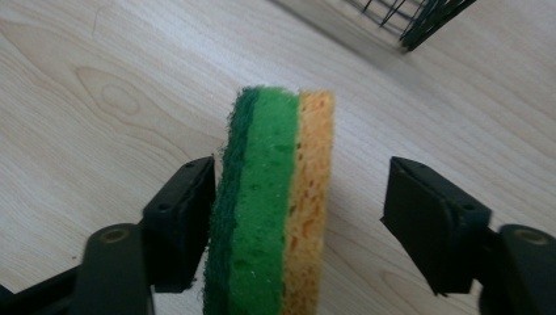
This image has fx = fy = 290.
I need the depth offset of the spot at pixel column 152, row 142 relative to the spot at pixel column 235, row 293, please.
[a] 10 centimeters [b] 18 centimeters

a

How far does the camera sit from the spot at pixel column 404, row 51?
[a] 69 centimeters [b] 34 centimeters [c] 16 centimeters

c

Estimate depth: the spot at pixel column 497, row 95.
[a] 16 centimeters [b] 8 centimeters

a

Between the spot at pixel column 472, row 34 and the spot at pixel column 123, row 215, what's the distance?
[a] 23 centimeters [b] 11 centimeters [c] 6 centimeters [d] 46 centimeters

a

